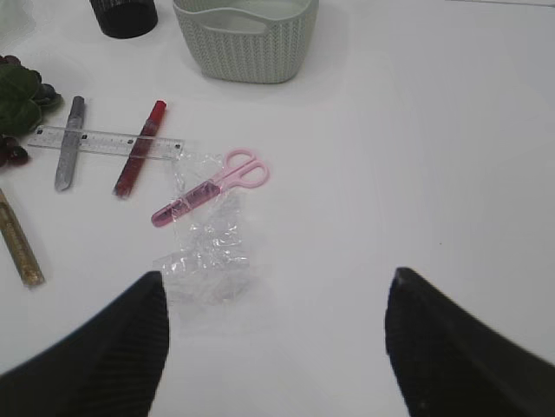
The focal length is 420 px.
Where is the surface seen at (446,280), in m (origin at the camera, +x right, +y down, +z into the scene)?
(0.138, 0.073, 0.355)

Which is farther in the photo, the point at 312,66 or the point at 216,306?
the point at 312,66

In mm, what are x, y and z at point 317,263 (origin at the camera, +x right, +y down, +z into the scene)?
(33, 61, 367)

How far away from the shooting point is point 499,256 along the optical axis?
1.203 feet

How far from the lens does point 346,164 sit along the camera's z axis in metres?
0.43

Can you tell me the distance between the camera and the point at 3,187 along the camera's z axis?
0.43m

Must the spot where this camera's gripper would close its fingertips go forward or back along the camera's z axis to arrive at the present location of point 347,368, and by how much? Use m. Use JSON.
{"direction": "forward", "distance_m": 0.194}

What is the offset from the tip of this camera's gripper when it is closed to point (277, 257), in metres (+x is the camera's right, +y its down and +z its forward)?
(0.000, 0.031, 0.251)

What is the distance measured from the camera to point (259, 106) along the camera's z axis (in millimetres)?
489

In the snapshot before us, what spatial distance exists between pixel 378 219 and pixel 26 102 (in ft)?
1.26

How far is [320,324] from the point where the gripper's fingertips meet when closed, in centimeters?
23.0

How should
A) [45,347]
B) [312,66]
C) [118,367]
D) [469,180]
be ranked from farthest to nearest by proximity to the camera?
1. [312,66]
2. [469,180]
3. [45,347]
4. [118,367]

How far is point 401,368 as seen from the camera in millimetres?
108

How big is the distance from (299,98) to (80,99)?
24.9 cm

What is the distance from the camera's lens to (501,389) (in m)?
0.07

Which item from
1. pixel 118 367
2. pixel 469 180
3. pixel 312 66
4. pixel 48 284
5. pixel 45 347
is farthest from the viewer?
pixel 312 66

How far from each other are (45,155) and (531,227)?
48.0 centimetres

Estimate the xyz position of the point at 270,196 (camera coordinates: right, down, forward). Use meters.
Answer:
(-0.008, 0.004, 0.411)

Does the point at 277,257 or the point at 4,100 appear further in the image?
the point at 4,100

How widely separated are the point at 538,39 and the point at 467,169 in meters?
0.25

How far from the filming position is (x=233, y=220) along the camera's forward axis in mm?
395

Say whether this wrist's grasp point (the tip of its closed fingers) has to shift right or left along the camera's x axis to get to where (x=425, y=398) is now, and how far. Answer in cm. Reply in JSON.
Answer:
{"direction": "right", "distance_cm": 3.3}

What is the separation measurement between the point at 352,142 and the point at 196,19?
0.20 m

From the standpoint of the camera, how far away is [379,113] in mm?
476

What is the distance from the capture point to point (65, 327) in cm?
34.0

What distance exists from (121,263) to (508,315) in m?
0.32
